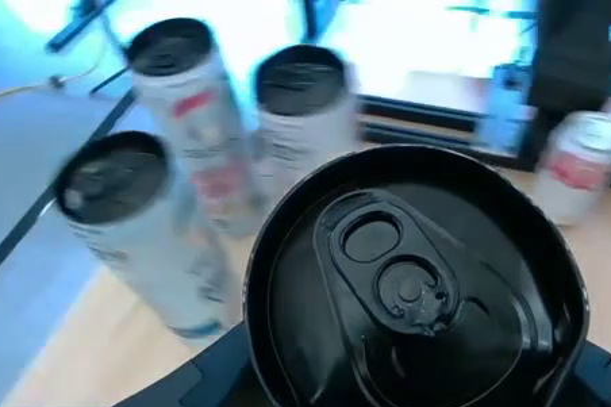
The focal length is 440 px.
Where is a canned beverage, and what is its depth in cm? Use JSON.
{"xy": [127, 204], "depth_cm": 18.7}
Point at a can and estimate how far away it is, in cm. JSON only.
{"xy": [307, 100], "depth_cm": 21.1}
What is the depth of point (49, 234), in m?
1.628
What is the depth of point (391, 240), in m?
0.080
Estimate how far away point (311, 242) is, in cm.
8.3
